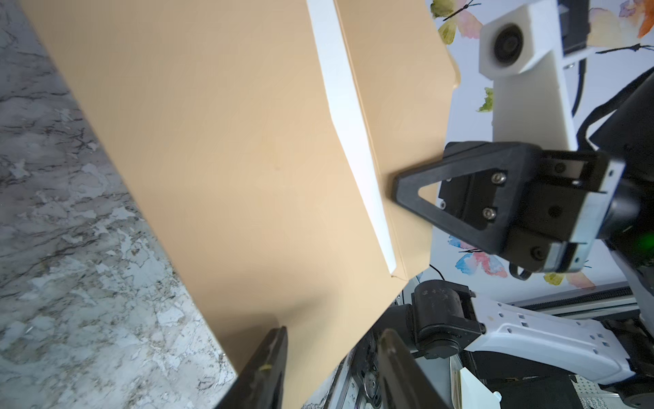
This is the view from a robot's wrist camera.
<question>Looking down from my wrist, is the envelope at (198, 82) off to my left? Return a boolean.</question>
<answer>true</answer>
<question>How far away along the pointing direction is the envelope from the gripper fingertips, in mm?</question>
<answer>11 millimetres</answer>
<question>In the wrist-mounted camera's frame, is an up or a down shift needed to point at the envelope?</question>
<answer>up</answer>
